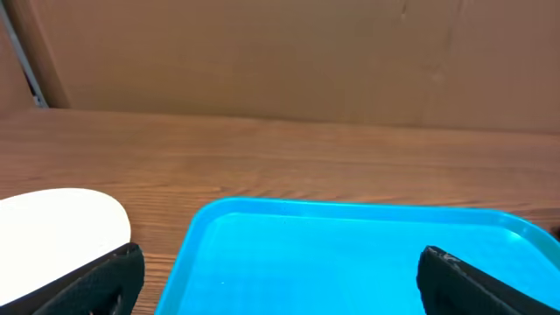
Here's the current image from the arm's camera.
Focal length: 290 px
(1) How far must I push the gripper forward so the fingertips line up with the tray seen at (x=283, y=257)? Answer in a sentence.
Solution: The remaining forward travel before the fingers are even with the tray seen at (x=283, y=257) is 6.0 inches.
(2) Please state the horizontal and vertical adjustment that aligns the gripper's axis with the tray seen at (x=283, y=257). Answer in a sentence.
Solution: The sideways and vertical offset from the gripper's axis to the tray seen at (x=283, y=257) is 0.1 inches right and 6.0 inches down.
